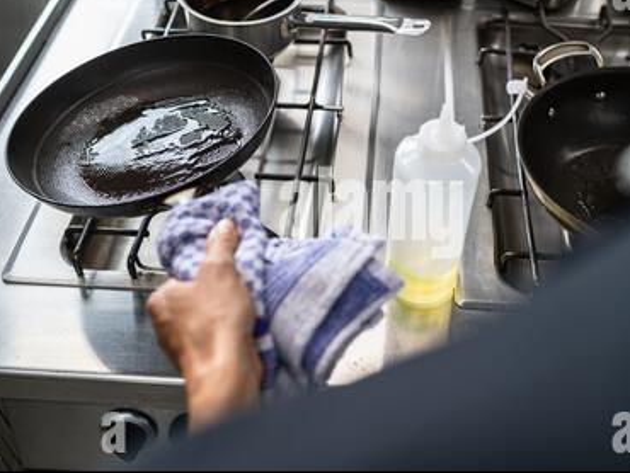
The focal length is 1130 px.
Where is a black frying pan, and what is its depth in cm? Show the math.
Location: (143, 125)
Edge pixels: (11, 172), (276, 80)
Size in pixels = √((276 − 11)² + (172 − 80)²) = 281 px
True size ≈ 28.9 cm
Distance from the camera = focal length × true size ÷ size in pixels = 1130 × 28.9 ÷ 281 = 116.2 cm
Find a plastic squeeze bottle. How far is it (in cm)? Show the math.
Location: (431, 210)
Edge pixels: (419, 307), (446, 104)
Size in pixels = √((446 − 419)² + (307 − 104)²) = 205 px
True size ≈ 18.8 cm
Distance from the camera = focal length × true size ÷ size in pixels = 1130 × 18.8 ÷ 205 = 103.6 cm
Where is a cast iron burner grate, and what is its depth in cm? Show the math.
Location: (515, 62)
Edge pixels: (498, 269), (603, 7)
Size in pixels = √((603 − 498)² + (269 − 7)²) = 282 px
True size ≈ 34.1 cm
Distance from the camera = focal length × true size ÷ size in pixels = 1130 × 34.1 ÷ 282 = 136.6 cm
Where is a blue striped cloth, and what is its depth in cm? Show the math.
Location: (286, 283)
Edge pixels: (176, 208), (358, 332)
Size in pixels = √((358 − 176)² + (332 − 208)²) = 220 px
True size ≈ 18.2 cm
Distance from the camera = focal length × true size ÷ size in pixels = 1130 × 18.2 ÷ 220 = 93.5 cm
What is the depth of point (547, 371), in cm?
65.2
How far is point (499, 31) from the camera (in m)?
1.392
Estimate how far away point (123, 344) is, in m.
1.051
